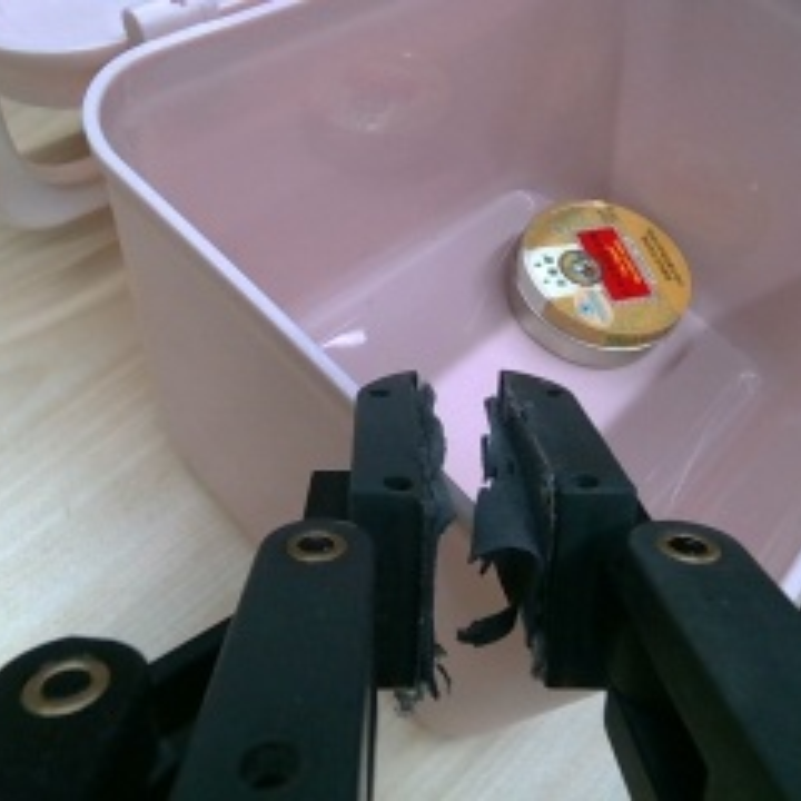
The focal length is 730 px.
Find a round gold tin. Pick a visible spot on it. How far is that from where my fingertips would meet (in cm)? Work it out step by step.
Where the fingertips would meet: at (458, 448), depth ≈ 11.4 cm
Round gold tin: at (602, 288), depth ≈ 28.0 cm
Forward = object depth − fingertip depth = 28.0 − 11.4 = 16.6 cm
Right of the fingertips ≈ 7.0 cm
Down from the fingertips ≈ -5.1 cm
Distance = √(forward² + right² + down²) = √(16.6² + 7.0² + (-5.1)²) = 18.7 cm
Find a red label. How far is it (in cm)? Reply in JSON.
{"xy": [602, 241], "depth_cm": 29.2}
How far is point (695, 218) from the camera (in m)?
0.29
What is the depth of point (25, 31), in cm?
16.5
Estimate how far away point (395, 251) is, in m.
0.30
